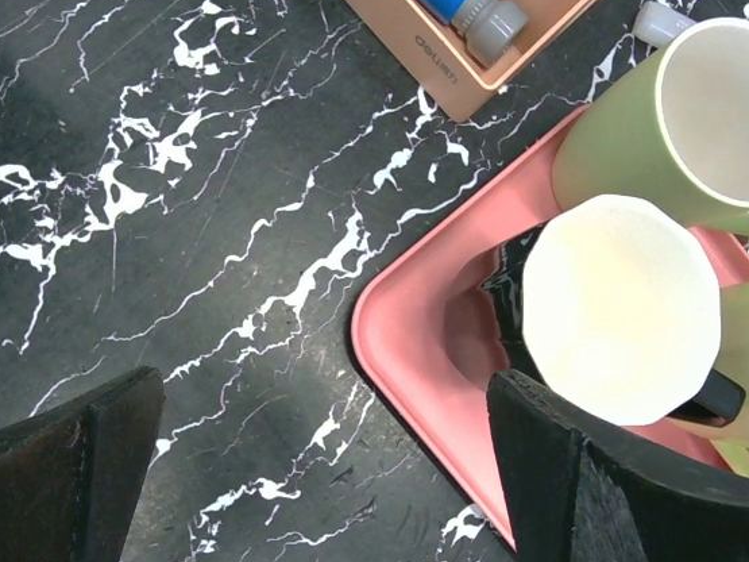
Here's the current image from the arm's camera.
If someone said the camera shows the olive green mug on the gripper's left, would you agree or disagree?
Disagree.
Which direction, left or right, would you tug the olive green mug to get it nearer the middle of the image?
Left.
